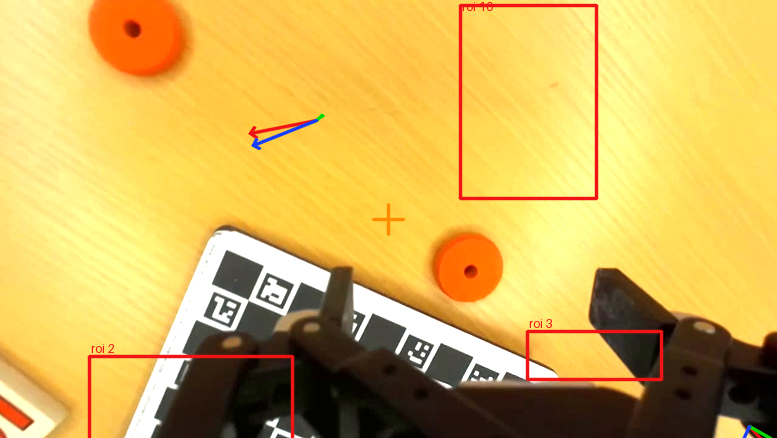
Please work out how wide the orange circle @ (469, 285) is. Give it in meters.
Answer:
The width of the orange circle @ (469, 285) is 0.038 m.
